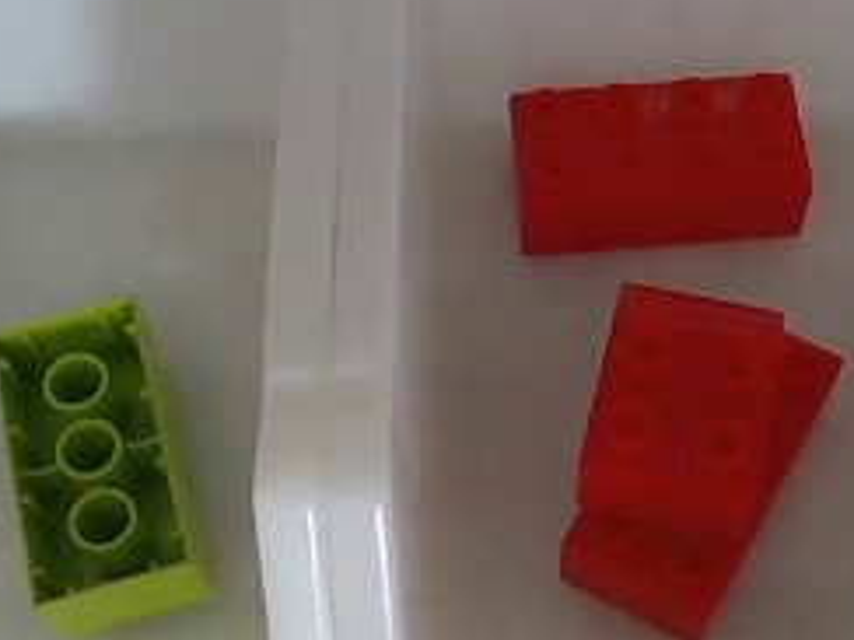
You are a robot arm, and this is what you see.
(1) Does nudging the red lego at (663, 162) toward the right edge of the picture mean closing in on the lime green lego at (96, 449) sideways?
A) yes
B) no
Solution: B) no
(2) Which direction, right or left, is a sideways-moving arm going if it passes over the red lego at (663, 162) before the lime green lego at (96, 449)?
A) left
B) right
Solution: A) left
